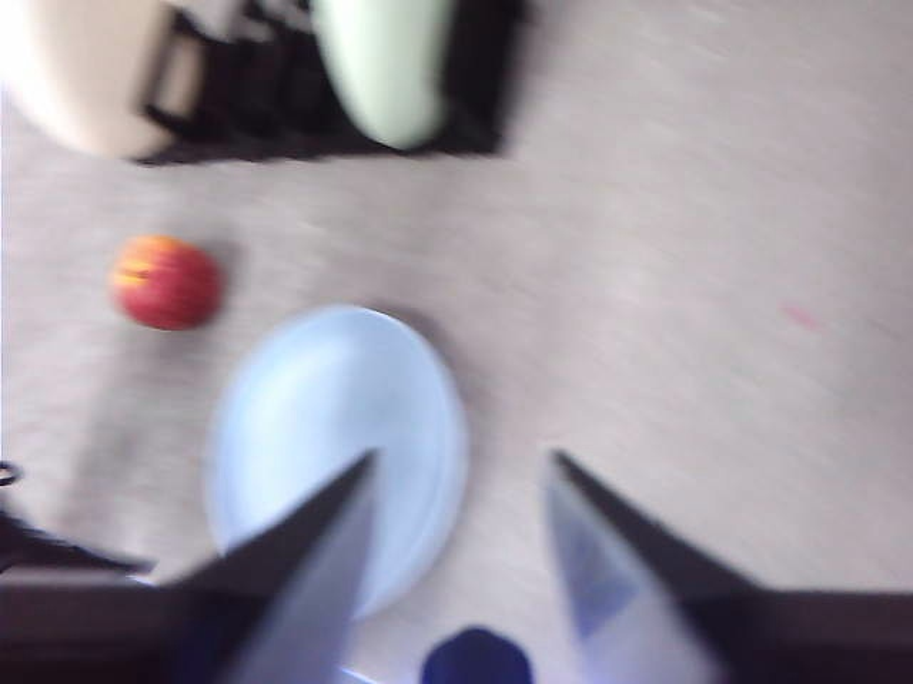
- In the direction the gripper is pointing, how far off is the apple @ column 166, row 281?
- 36.0 centimetres
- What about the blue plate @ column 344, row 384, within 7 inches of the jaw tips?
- No
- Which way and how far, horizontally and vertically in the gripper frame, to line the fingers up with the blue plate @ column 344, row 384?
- Left: 8.8 centimetres / down: 12.5 centimetres
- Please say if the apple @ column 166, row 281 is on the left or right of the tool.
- Left
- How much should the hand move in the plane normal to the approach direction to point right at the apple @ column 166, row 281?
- Left: 22.9 centimetres / down: 6.4 centimetres
